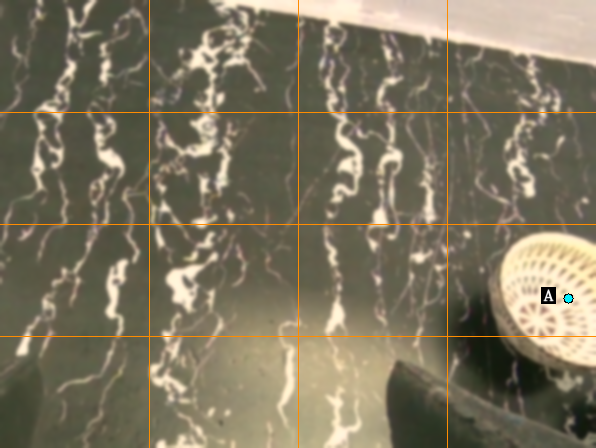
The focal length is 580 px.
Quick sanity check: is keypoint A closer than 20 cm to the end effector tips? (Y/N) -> N
